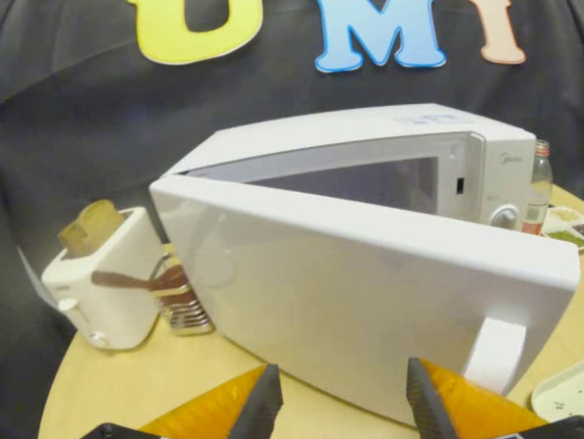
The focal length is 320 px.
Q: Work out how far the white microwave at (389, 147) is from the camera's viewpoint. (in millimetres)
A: 310 millimeters
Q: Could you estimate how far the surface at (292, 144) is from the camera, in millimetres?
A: 336 millimeters
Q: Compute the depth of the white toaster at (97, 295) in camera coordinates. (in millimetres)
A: 372 millimeters
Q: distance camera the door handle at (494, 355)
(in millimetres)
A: 108 millimeters
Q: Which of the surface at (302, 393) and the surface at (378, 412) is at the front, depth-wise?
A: The surface at (378, 412)
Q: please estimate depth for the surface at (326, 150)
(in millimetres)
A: 307 millimeters
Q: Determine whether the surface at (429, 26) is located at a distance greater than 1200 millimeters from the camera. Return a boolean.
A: False
